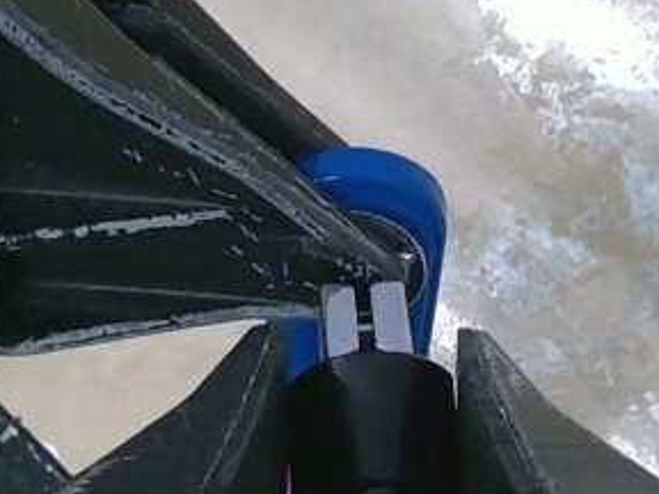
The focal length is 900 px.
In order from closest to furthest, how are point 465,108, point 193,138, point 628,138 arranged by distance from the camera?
point 193,138
point 628,138
point 465,108

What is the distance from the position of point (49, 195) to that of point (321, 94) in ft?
0.722

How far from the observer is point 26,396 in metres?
0.428

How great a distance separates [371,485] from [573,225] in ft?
0.665

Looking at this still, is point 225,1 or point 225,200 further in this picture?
point 225,1

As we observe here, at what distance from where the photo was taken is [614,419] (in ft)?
0.988

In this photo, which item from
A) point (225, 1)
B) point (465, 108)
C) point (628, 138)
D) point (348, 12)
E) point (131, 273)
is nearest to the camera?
point (131, 273)

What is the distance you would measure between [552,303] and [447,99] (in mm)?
85

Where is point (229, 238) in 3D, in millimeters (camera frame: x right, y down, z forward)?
(-17, -1, 155)

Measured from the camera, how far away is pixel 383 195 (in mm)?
162

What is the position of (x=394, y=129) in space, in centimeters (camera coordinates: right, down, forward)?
(2.5, -4.5, 34.4)

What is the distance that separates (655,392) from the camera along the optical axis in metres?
0.295

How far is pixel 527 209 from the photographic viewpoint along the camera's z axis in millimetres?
318

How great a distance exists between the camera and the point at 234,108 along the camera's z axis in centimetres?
16.0

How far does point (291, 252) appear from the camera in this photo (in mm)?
156

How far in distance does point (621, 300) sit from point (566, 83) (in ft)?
0.257

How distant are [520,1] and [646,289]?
112 mm

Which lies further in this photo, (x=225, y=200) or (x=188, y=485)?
(x=225, y=200)

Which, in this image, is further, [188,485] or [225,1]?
[225,1]

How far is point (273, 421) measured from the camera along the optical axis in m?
0.104

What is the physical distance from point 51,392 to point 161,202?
0.298 m

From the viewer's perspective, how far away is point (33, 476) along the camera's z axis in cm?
42.1

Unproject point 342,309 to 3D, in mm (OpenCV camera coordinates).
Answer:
(2, 11, 155)
